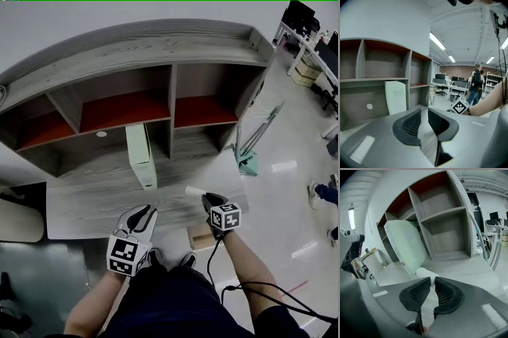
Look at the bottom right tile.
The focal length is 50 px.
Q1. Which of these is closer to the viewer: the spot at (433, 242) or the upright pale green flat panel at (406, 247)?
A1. the upright pale green flat panel at (406, 247)

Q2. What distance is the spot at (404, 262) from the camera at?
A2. 0.270 metres

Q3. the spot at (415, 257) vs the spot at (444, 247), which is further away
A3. the spot at (444, 247)

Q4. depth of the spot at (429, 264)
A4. 0.326 metres

